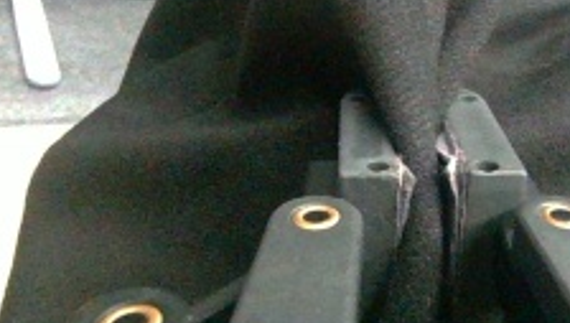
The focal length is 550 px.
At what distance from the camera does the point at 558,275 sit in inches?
2.39

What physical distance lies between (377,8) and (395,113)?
18mm

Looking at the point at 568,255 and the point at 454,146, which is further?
the point at 454,146

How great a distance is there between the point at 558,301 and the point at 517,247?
0.012 m

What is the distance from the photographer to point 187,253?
0.382 feet

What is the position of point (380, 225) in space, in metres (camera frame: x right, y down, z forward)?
(0.014, 0.009, 0.080)

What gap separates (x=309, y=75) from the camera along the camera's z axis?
125mm

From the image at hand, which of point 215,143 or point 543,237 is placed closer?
point 543,237

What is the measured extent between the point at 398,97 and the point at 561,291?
3.9 centimetres

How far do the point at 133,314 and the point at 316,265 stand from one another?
0.021m

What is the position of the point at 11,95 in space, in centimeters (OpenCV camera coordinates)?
(-58.1, -14.6, 125.1)

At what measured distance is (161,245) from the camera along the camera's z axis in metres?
0.119

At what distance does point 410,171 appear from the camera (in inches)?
3.25

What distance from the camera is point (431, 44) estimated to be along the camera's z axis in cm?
9.1

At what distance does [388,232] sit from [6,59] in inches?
56.13

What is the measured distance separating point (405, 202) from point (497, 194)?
0.044 feet

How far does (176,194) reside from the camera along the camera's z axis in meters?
0.126

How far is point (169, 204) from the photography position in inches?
4.93

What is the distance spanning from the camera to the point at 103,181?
0.436ft

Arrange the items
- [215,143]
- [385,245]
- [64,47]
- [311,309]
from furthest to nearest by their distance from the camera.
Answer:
[64,47] > [215,143] > [385,245] > [311,309]

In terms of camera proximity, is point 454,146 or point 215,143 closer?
point 454,146

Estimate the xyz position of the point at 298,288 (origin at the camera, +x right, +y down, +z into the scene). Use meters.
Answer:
(0.002, 0.014, 0.063)

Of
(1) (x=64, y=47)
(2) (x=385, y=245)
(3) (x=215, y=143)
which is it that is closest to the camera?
(2) (x=385, y=245)
